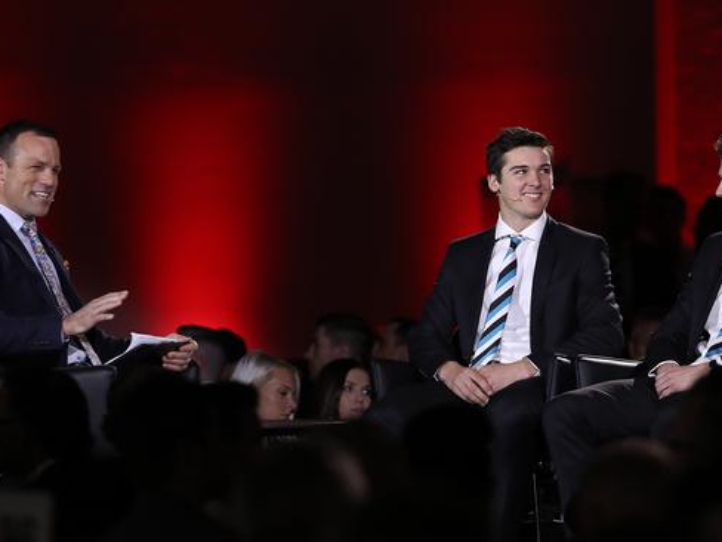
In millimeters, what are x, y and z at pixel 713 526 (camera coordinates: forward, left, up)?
(5065, -543, -393)

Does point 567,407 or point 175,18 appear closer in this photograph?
point 567,407

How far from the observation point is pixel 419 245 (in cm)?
1703

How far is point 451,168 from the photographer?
17043 mm

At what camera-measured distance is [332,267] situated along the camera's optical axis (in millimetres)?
16940

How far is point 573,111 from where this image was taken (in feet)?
56.0

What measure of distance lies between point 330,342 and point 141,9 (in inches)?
85.5

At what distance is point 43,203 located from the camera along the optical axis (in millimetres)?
10909

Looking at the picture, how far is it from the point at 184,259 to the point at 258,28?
124 centimetres

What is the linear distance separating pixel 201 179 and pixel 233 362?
2265 mm

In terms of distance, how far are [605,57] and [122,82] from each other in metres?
2.58

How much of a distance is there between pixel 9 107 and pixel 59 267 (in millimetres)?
4852

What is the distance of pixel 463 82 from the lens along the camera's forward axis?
17027 millimetres

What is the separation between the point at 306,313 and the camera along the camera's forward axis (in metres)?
16.9

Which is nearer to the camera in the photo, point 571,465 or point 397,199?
point 571,465

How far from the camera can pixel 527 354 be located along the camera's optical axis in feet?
35.7

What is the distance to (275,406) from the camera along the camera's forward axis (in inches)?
494

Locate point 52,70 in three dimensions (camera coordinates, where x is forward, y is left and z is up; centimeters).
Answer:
(1613, 151, 98)

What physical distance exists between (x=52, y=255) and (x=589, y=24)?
6.51 m

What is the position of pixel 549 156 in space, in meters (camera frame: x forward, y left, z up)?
(11.23, -0.64, 0.39)

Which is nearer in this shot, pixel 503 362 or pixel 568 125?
pixel 503 362
